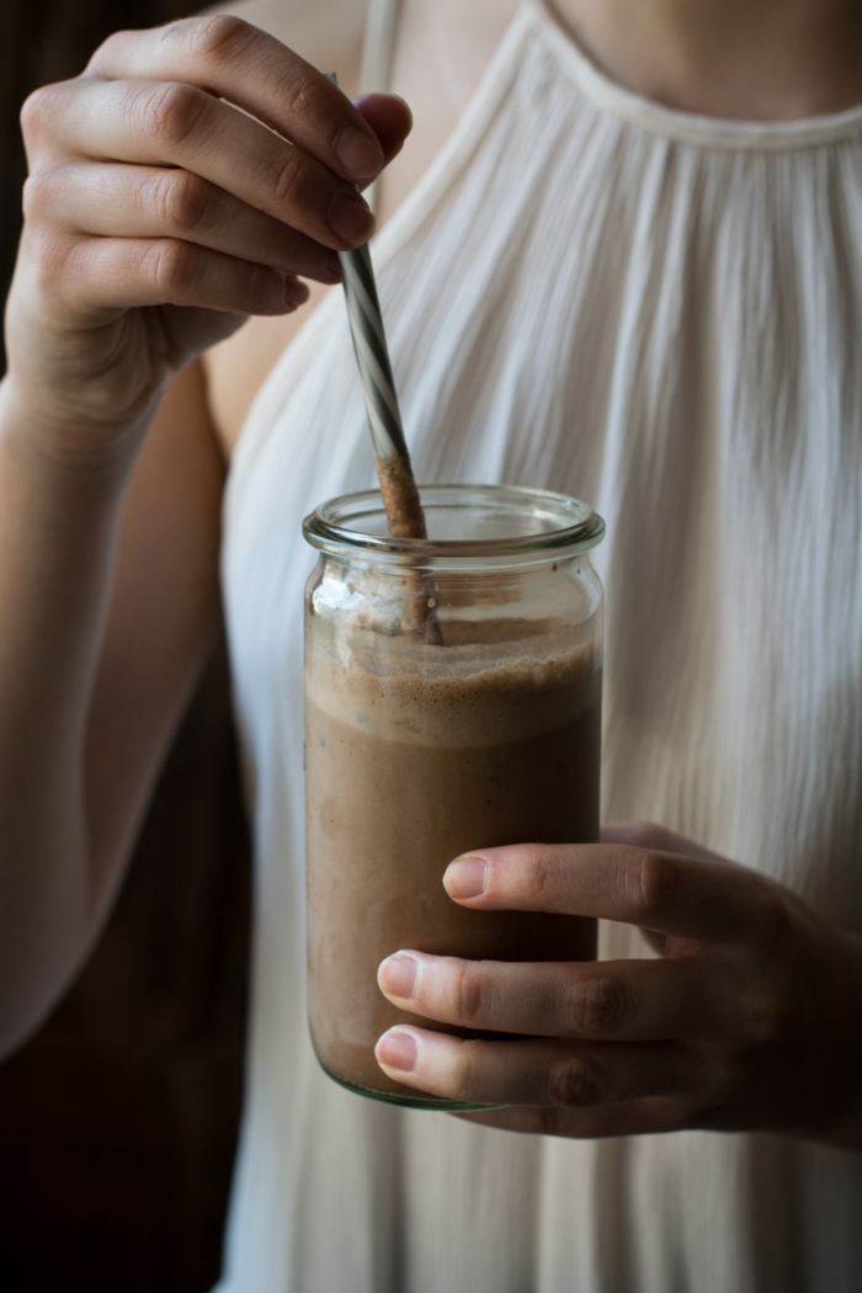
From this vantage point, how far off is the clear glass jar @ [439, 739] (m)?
0.320 metres
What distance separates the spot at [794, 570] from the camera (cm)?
44.3 centimetres
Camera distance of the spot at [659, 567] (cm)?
45.3 centimetres
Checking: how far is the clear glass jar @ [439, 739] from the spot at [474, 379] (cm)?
18.2 centimetres
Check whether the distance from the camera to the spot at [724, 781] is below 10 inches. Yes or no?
No
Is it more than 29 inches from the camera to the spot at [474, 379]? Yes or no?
No
